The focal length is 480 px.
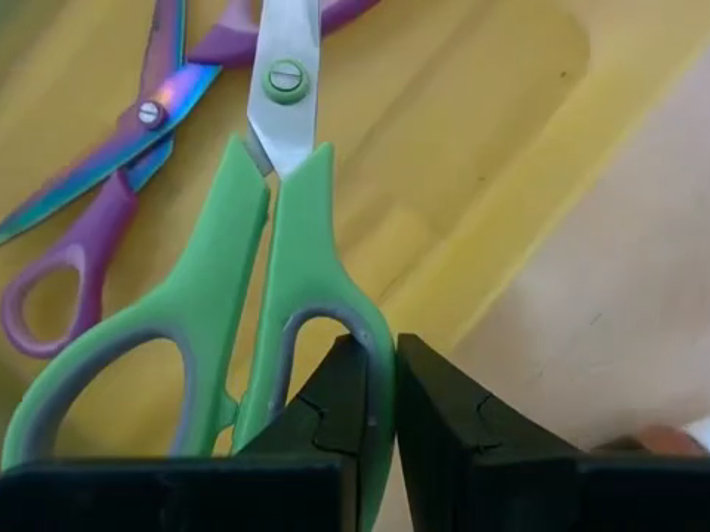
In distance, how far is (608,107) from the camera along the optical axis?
0.568ft

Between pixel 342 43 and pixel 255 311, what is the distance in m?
0.101

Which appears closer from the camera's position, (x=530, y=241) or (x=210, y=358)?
(x=210, y=358)

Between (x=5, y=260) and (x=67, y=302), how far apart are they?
29 mm

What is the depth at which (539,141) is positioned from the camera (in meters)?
0.173

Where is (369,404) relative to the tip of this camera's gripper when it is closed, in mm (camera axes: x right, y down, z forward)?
(-3, 6, -21)

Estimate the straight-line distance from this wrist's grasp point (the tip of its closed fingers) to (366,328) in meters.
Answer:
0.015

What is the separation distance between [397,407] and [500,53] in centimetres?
13.8

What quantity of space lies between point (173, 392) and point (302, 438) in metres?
0.132

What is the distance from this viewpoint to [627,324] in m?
0.175

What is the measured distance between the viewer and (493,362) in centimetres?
17.6

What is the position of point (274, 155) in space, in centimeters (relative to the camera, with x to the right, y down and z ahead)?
(-1.7, -2.4, 10.2)

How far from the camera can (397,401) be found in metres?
0.091

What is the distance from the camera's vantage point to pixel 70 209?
0.173 metres

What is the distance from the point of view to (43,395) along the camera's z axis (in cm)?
8.6

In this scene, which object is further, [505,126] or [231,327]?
[505,126]

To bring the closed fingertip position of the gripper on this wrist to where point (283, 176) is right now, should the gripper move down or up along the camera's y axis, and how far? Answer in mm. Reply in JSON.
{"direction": "up", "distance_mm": 39}

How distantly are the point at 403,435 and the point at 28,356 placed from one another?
0.158 metres

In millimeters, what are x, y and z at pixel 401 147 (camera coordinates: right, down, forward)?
(16, -43, 173)

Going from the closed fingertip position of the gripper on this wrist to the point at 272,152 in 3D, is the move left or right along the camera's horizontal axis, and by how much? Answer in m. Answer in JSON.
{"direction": "left", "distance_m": 0.023}

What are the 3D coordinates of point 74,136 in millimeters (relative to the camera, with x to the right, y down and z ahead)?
(-105, -48, 174)

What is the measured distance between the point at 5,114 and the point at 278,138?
0.454ft

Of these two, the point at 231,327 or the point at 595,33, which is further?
the point at 595,33

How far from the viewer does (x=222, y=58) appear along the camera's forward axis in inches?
6.53

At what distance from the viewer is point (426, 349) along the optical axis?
98 mm
